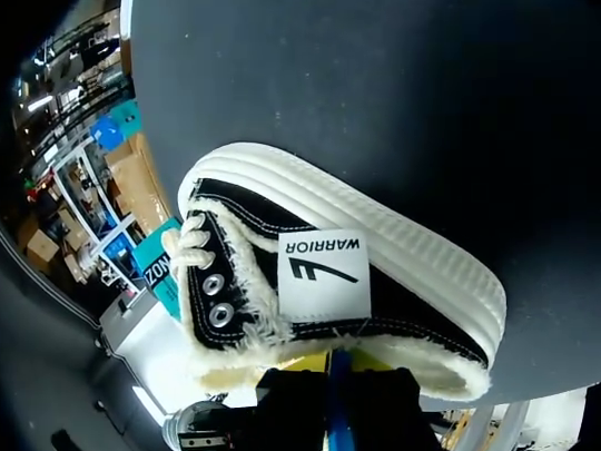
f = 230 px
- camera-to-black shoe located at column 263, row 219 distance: 0.116 m
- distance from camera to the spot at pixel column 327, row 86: 0.092 m
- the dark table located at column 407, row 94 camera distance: 0.071 m
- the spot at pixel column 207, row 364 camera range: 0.078 m
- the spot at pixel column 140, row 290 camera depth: 3.055 m
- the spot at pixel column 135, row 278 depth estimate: 2.953 m
